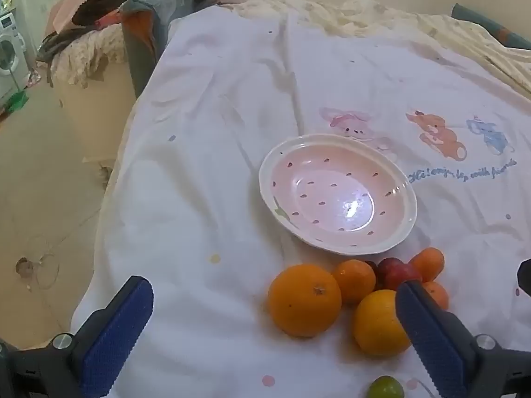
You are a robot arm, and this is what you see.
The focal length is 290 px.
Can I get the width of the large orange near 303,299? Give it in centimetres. 6.1
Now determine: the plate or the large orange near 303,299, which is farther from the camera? plate
